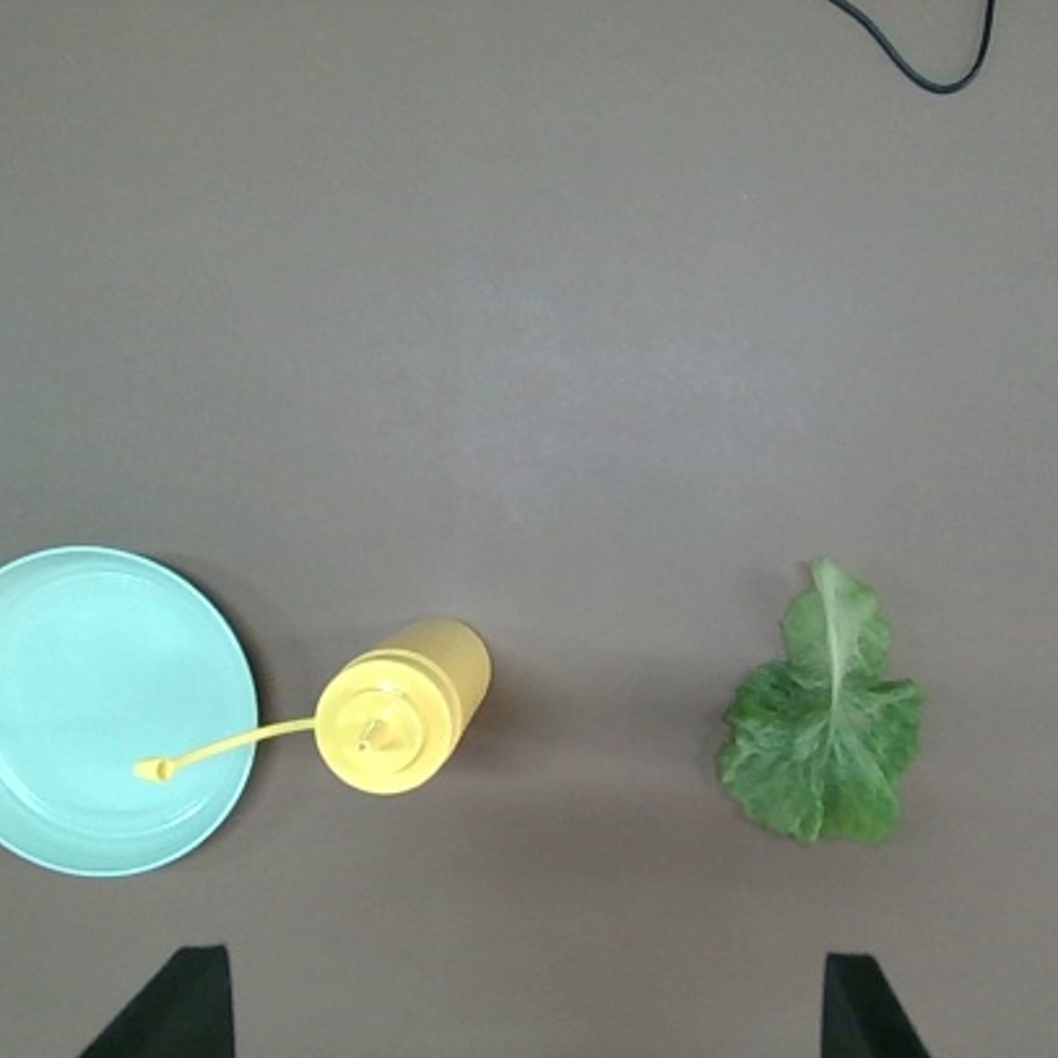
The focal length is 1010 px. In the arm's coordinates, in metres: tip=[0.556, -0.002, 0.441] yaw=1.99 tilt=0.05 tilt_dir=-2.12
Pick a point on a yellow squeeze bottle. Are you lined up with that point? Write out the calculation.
Yellow squeeze bottle: pixel (393, 713)
Going straight down, the gripper lands at: (598, 654)
Gap right in the picture ≈ -0.085 m
Gap up in the picture ≈ -0.005 m
Picture right, in the arm's axes = (cos(yaw), sin(yaw)) = (cos(1.99), sin(1.99)) = (-0.407, 0.913)
Picture up, in the arm's axes = (-sin(yaw), cos(yaw)) = (-0.913, -0.407)
Move = gap right * picture right + gap up * picture up = -0.085 * (-0.407, 0.913) + (-0.005) * (-0.913, -0.407) = (0.039, -0.076) m
Target = tip + move = (0.556, -0.002) + (0.039, -0.076) = (0.595, -0.078) m
Distance to move = sqrt(0.039^2 + (-0.076)^2) = 0.085 m
Lined up (within 0.02 m)? 0.085 >= 0.02, so no
